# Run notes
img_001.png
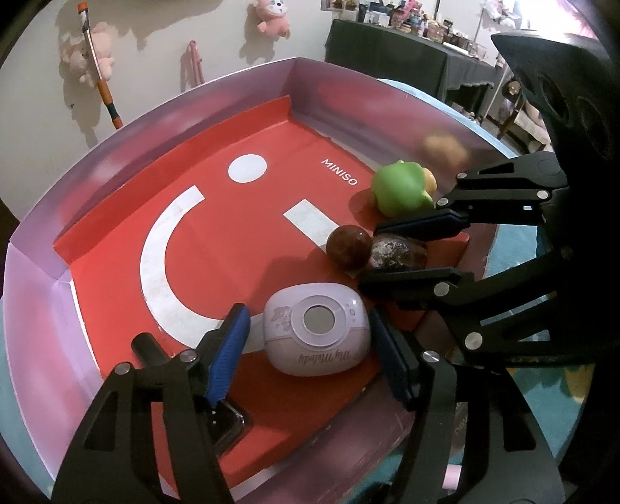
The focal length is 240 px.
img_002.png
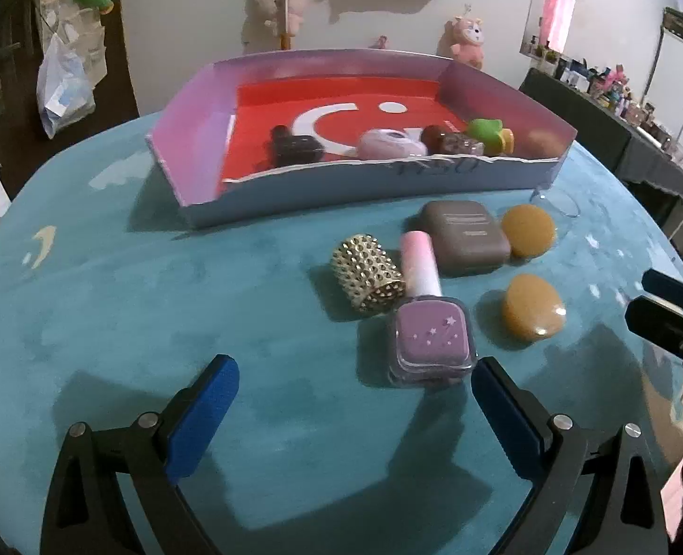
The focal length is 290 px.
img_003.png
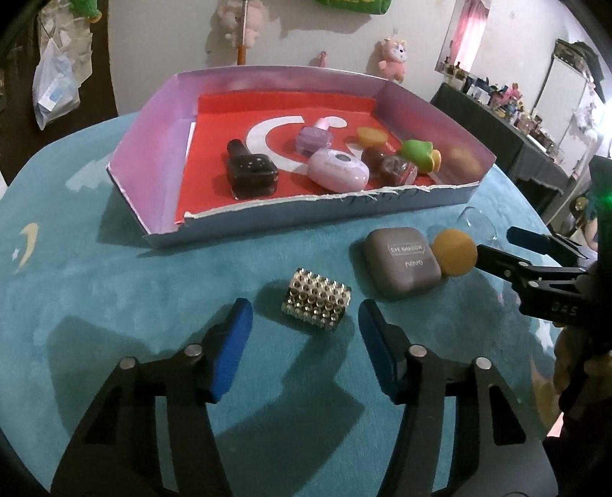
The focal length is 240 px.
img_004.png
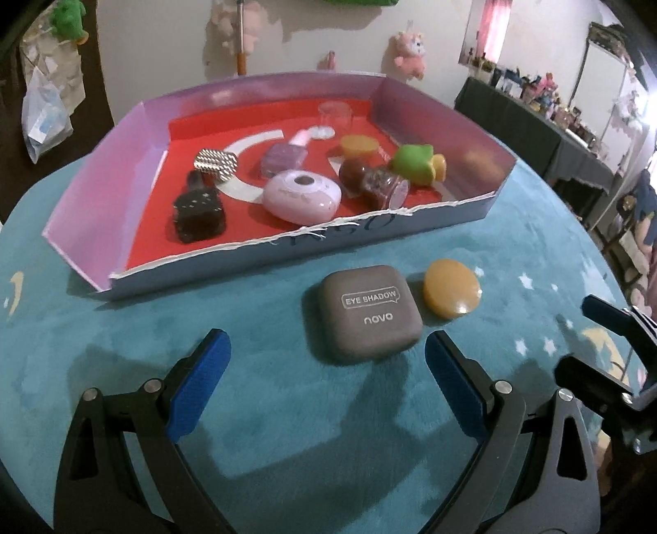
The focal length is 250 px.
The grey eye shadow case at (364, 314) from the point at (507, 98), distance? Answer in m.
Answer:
1.31
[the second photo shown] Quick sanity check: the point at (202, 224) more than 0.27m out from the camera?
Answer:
no
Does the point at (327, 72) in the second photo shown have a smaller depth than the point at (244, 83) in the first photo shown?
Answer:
no
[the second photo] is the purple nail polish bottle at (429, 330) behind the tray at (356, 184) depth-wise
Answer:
no
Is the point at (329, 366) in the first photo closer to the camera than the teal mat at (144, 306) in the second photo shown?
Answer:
yes
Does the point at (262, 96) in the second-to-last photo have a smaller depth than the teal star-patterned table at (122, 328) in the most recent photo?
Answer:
no
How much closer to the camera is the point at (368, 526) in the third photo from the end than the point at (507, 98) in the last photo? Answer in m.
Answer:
0.69
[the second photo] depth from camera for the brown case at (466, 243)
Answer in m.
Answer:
0.14
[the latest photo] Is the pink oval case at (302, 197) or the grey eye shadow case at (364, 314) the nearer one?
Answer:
grey eye shadow case
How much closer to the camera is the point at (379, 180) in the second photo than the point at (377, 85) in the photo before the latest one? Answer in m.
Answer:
0.13
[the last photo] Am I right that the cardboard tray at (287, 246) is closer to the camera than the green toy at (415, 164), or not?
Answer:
yes
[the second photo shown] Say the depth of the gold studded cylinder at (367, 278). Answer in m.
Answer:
0.13
